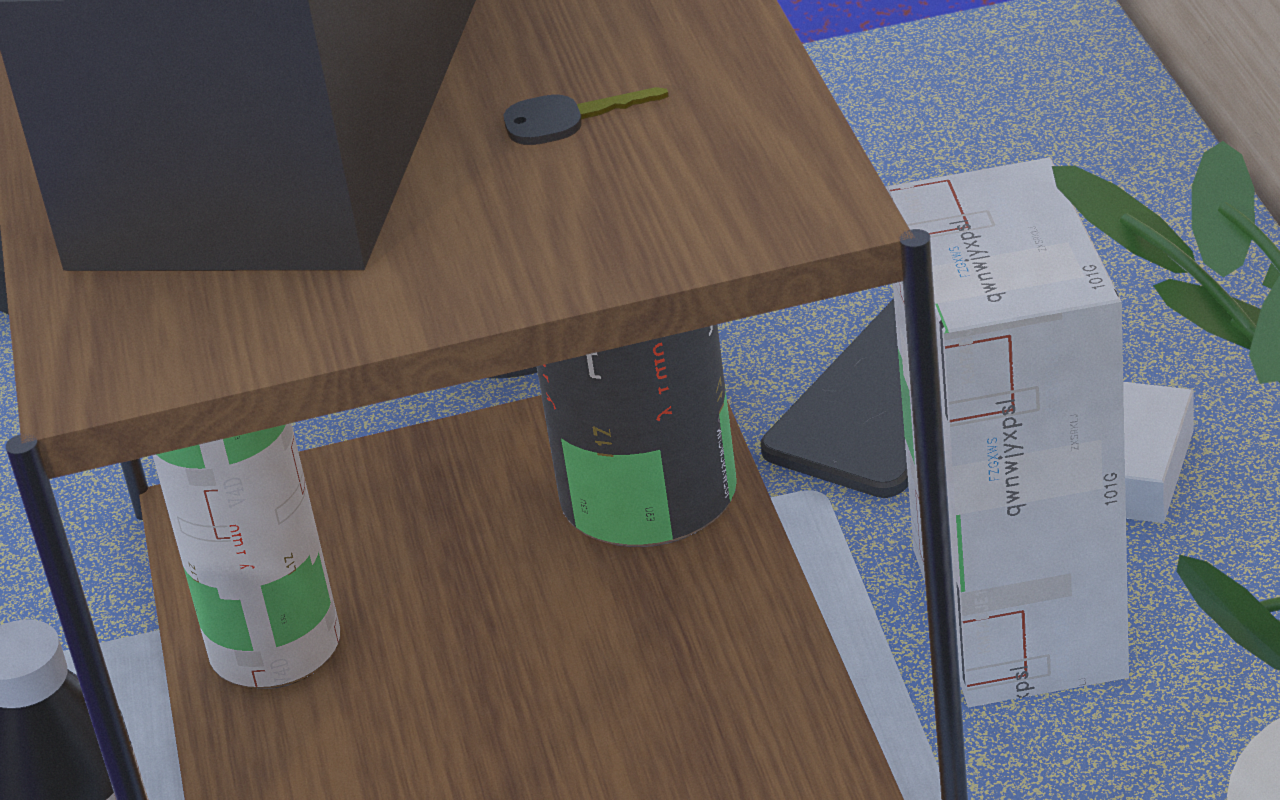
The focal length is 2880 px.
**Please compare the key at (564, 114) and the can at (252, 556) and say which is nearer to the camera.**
The key

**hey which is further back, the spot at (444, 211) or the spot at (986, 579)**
The spot at (986, 579)

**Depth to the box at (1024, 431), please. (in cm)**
Approximately 102.1 cm

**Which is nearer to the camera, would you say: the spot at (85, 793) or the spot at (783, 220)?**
The spot at (783, 220)

